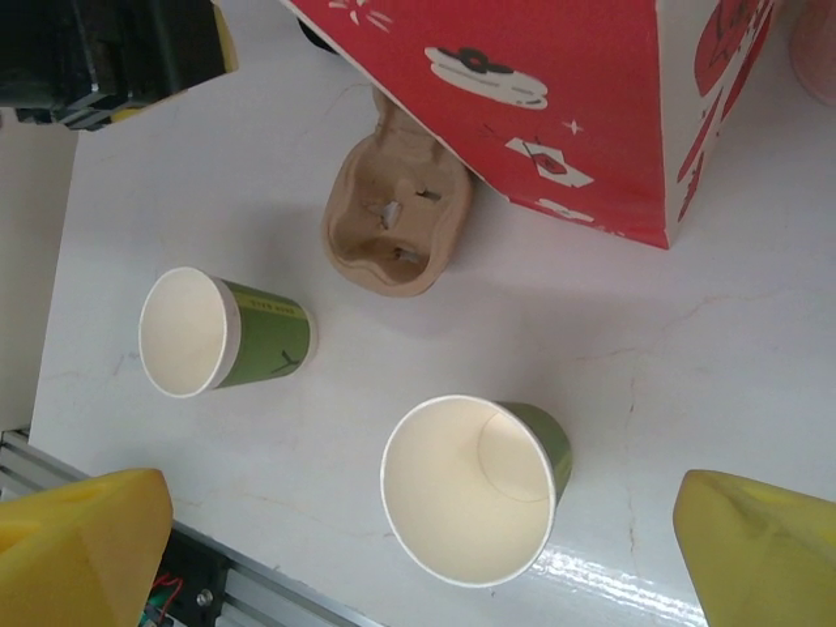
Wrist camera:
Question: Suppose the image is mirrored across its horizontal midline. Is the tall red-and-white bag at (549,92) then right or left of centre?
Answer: right

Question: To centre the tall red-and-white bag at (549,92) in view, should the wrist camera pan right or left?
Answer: right

